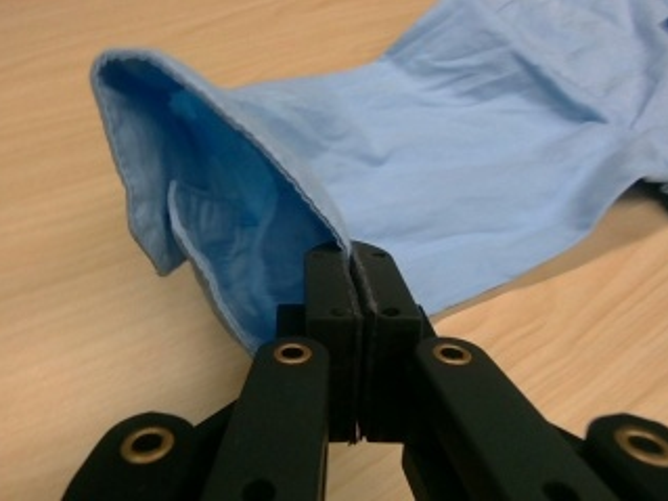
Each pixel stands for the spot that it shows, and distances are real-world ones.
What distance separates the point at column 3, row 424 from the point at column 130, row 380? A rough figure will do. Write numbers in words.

four centimetres

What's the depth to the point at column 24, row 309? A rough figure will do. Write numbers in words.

sixteen centimetres

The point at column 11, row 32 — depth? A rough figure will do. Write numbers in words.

twenty-seven centimetres

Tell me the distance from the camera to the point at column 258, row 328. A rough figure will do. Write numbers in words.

fourteen centimetres

